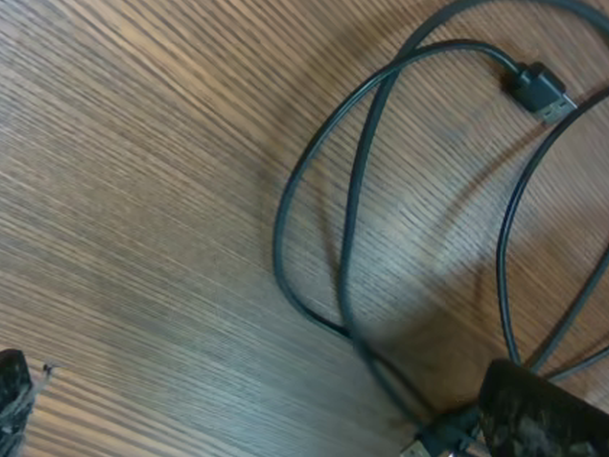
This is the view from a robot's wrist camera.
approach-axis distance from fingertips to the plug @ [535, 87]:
4.2 in
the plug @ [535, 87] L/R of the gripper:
right
